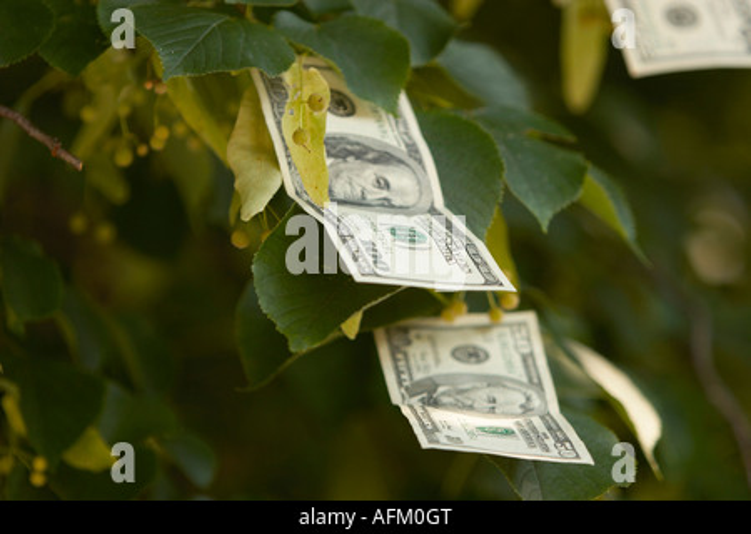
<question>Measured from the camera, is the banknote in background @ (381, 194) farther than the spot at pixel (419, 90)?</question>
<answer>Nope</answer>
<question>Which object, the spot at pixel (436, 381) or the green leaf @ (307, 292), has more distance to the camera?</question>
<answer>That's the spot at pixel (436, 381).</answer>
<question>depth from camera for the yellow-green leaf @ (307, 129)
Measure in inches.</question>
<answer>About 22.9 in.</answer>
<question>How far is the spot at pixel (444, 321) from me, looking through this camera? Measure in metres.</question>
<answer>0.685 m.</answer>
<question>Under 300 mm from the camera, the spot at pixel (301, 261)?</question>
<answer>Nope</answer>
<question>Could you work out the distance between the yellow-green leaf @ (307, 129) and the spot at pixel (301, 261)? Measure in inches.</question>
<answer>It's about 2.2 in.</answer>
